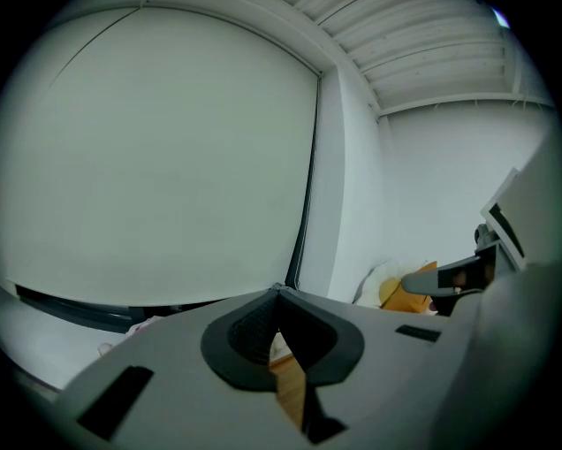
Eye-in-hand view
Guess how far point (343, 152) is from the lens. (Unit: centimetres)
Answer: ~69.4 cm
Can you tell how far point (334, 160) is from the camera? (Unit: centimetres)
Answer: ~74.2 cm
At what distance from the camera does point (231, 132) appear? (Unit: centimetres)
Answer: ~51.5 cm
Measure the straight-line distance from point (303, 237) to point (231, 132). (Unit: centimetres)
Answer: ~71.2 cm
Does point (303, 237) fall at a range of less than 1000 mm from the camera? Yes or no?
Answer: yes
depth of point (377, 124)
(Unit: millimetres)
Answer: ~1294 mm
